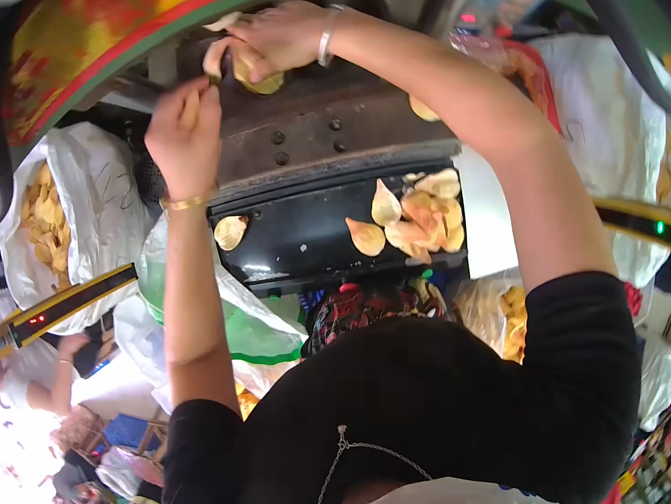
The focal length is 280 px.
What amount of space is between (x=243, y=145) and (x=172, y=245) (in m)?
0.198

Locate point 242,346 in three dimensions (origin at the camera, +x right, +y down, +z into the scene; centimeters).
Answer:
(-22.7, 23.3, 64.0)

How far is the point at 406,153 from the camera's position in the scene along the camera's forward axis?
0.421 meters

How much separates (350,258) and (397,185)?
0.166 meters

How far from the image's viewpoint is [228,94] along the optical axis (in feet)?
0.929

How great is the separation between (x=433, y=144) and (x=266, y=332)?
60.4 centimetres

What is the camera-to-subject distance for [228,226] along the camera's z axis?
539 mm

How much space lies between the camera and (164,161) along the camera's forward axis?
0.210 meters

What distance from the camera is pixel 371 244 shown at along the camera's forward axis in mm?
526

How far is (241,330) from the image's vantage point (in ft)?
2.199

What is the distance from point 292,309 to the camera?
73.9cm

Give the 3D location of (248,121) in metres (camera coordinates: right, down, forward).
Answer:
(-0.111, -0.173, 0.329)

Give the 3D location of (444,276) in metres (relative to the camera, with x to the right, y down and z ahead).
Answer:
(0.376, 0.081, 0.912)

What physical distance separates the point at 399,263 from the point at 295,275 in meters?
0.210

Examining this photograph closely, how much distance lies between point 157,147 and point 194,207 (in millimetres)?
72

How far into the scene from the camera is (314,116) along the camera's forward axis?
358 millimetres

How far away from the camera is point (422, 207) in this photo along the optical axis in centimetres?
48.1
